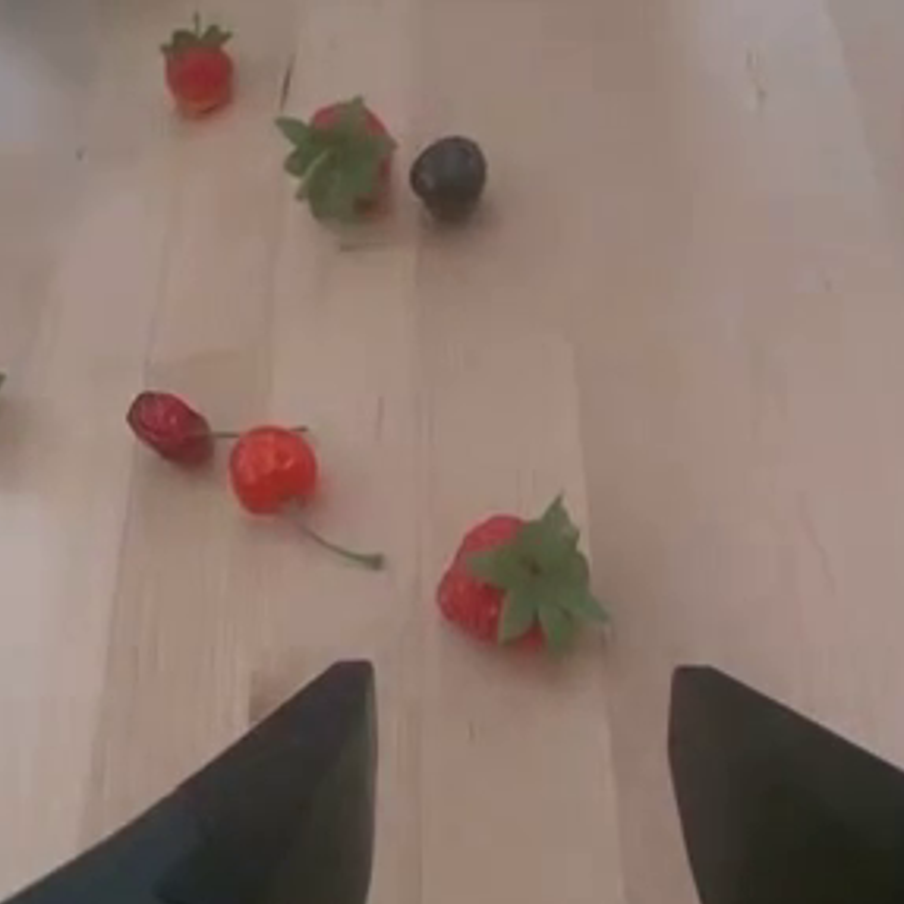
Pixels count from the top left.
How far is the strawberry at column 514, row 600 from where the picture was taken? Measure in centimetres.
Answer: 23.8cm.
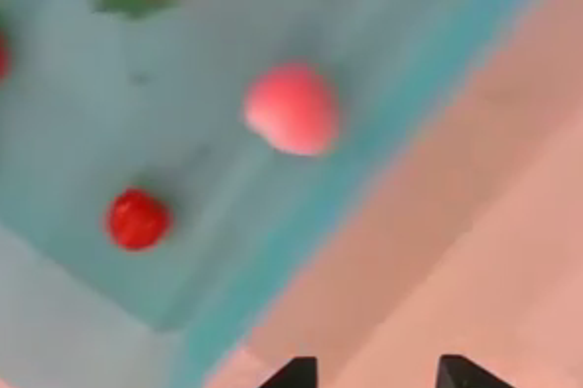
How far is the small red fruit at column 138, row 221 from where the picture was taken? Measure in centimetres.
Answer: 25.5cm.
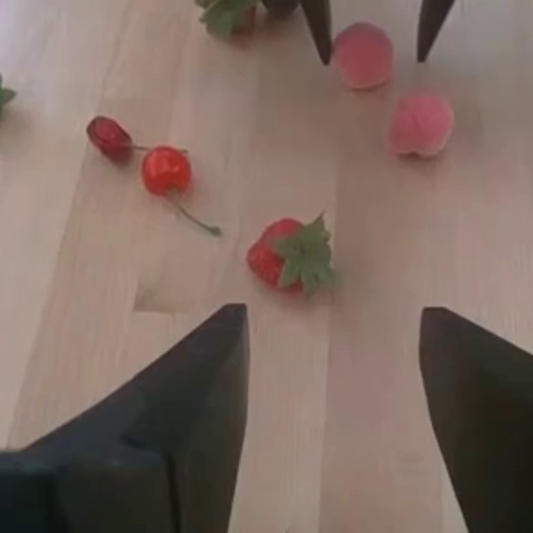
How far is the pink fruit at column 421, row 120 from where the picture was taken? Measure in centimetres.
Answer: 28.1cm.
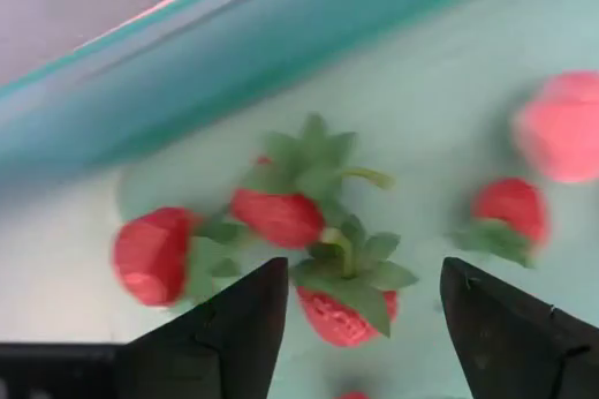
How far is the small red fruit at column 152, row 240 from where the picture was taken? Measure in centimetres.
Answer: 11.3cm.
